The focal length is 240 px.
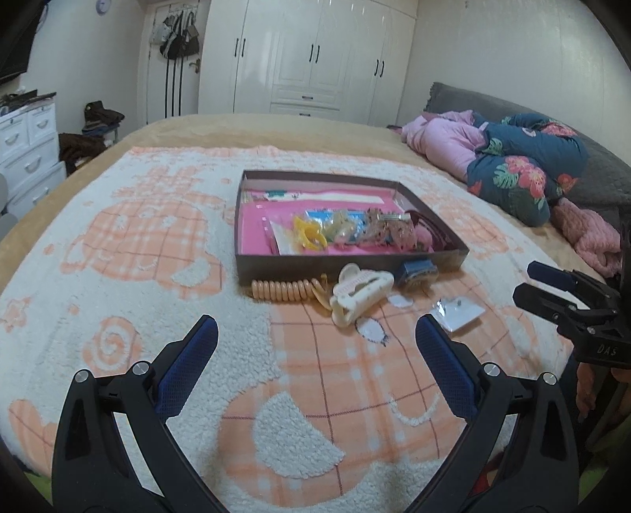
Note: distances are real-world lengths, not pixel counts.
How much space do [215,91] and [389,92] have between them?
2.03m

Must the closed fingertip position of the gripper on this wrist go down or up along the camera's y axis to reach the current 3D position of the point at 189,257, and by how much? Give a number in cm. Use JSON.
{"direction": "up", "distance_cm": 2.8}

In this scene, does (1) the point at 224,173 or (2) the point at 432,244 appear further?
(1) the point at 224,173

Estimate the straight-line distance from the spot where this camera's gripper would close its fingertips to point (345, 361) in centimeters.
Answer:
7.6

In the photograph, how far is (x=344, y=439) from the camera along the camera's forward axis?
0.13 meters

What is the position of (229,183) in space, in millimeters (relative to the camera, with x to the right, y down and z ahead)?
(-158, -125, 416)

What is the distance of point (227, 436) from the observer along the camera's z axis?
0.379 feet

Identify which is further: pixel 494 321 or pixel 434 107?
pixel 434 107

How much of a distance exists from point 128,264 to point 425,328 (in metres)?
0.29

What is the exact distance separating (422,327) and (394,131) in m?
2.04

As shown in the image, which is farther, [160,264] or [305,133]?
[305,133]

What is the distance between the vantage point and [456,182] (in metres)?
0.76

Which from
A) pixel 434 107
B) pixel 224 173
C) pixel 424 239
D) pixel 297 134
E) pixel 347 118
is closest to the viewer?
pixel 424 239

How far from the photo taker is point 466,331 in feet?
0.70

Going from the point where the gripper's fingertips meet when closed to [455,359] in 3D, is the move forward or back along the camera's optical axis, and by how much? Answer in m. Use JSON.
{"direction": "back", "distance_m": 0.058}

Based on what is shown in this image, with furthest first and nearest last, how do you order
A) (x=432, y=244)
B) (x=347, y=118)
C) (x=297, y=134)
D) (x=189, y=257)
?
(x=347, y=118)
(x=297, y=134)
(x=432, y=244)
(x=189, y=257)

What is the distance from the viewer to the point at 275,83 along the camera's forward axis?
2.13 m

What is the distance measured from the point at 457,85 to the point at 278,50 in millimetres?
1851

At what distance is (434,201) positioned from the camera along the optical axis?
50.7cm

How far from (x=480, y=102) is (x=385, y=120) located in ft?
4.87

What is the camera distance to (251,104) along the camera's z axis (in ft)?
7.24

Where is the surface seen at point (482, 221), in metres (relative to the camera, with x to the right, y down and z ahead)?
(0.400, -0.070, 0.480)

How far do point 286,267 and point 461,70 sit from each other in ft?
8.59

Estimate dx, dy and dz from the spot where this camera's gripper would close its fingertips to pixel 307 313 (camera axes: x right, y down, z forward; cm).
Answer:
(-0.7, 2.1, 8.4)

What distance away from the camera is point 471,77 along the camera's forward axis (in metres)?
1.45

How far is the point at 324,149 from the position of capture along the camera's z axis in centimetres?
74.2

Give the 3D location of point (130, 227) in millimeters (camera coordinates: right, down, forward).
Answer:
(-258, -33, 267)
